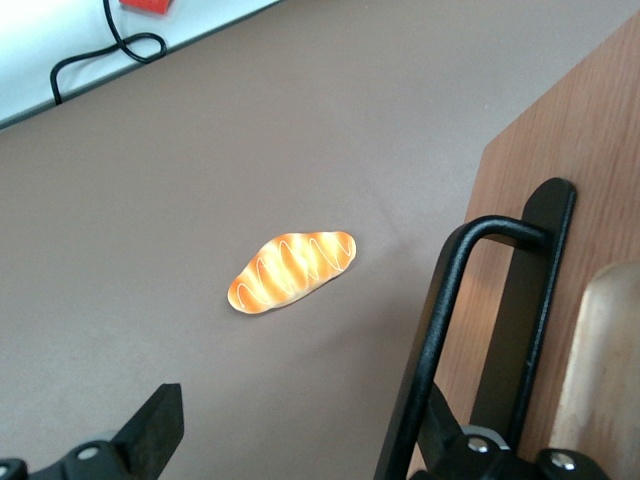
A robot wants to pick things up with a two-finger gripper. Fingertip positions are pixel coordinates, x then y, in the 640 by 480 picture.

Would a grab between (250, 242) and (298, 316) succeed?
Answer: Yes

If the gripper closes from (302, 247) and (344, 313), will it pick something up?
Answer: No

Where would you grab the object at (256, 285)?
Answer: [[270, 232], [313, 303]]

